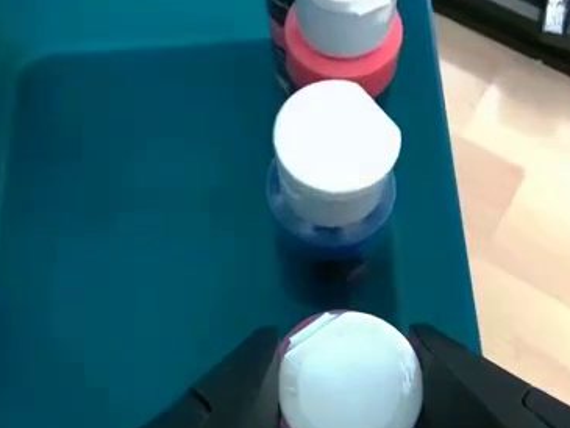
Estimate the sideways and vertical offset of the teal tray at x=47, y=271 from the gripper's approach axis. It's 11.8cm to the left and 2.0cm down.
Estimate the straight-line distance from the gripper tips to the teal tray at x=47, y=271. Around 15.5cm to the teal tray at x=47, y=271.
